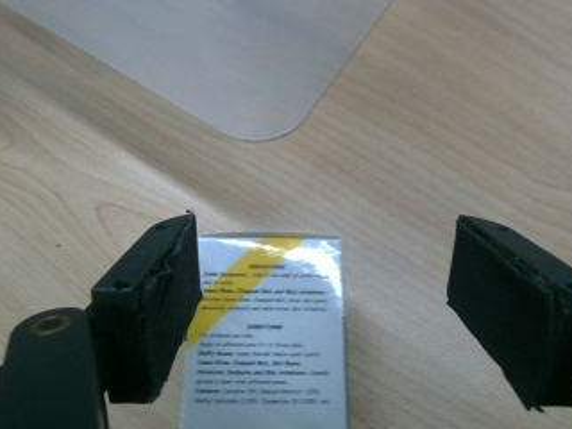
Q1. Pixel x=90, y=27 or pixel x=274, y=360: which one is nearer the camera?
A1. pixel x=274, y=360

Q2. Distance of pixel x=544, y=394 from the lens? (in m) A rough figure will do.
A2. 0.07 m

Q3. Judge whether pixel x=156, y=90 lies more than 0.1 m away from the camera. Return a boolean.
A3. true

Q4. What's the distance to pixel x=485, y=75 from the camera position? (in m) A rough figure will do.
A4. 0.20 m

Q5. Which is farther from the spot the photo was taken from, pixel x=306, y=285 or pixel x=170, y=93?
A5. pixel x=170, y=93

Q6. How distant is pixel x=274, y=360 from pixel x=170, y=93? (in m) A rough figure will do.
A6. 0.14 m

Q7. how far apart pixel x=485, y=75 and pixel x=544, y=394
(in m) A rough figure will do.
A7. 0.18 m

